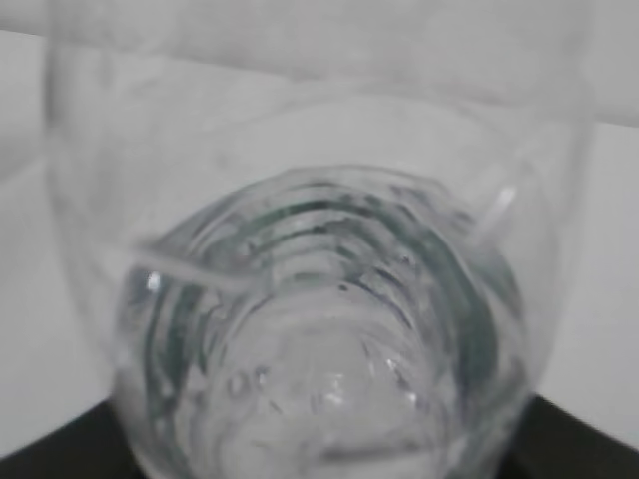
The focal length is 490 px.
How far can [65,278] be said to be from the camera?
287 millimetres

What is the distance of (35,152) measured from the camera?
1.301 feet

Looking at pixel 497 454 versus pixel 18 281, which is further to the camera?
pixel 18 281

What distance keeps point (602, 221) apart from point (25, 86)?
0.525m

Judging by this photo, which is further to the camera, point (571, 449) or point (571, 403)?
point (571, 403)

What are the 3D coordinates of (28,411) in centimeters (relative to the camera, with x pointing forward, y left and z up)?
(22.2, 13.2, -8.6)

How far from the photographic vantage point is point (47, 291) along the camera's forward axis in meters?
0.279

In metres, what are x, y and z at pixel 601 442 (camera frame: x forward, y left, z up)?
(0.066, -0.038, -0.030)

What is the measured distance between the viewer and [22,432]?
215 mm

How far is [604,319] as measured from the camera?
0.262 meters

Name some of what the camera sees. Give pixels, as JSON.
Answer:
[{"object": "ribbed bottle", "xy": [319, 300]}]

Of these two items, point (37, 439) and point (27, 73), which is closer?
point (37, 439)

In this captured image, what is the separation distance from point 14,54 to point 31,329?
0.433m

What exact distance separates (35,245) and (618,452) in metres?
0.329

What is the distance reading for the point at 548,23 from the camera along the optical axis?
398mm

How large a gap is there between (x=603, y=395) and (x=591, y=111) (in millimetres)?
294

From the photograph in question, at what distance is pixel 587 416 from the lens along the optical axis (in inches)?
8.61

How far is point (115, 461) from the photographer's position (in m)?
0.062
